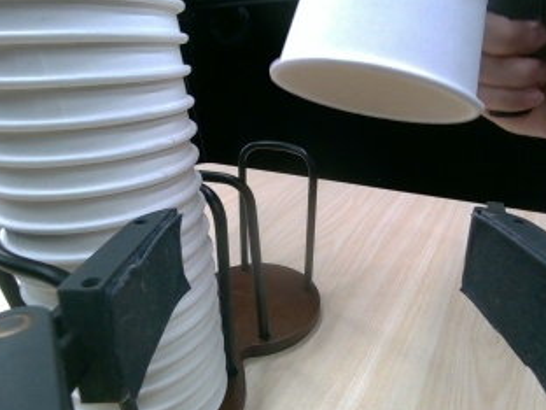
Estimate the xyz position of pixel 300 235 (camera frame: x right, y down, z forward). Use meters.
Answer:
(0.031, 0.035, 0.436)

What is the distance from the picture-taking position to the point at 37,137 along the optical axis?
12.9 cm

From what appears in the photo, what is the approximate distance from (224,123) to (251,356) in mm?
1342

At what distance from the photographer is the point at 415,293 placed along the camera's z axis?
0.33m

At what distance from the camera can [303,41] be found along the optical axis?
13.9 centimetres

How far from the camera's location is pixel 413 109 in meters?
0.16

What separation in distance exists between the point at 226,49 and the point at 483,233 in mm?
1455

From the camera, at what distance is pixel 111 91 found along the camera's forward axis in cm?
13.1

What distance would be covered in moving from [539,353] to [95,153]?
13.8 centimetres

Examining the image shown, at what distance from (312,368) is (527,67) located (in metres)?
0.22

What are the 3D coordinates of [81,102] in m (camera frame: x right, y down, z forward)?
(-0.063, -0.034, 0.128)

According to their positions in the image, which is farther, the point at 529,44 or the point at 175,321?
the point at 529,44

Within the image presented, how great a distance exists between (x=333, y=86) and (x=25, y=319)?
13.0 cm

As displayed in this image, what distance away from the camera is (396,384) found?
0.780 feet

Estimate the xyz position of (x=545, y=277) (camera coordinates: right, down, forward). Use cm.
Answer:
(5.2, 1.4, 7.1)

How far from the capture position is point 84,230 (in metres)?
0.14

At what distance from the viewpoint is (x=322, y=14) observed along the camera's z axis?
0.442 feet

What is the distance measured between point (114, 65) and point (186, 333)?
11.9 centimetres

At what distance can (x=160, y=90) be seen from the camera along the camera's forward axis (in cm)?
14.6

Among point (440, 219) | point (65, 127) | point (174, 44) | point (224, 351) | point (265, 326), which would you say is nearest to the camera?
point (65, 127)

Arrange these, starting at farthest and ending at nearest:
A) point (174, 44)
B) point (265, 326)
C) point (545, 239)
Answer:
point (265, 326) → point (174, 44) → point (545, 239)

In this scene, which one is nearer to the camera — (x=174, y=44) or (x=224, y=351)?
(x=174, y=44)

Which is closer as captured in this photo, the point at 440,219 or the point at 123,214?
the point at 123,214
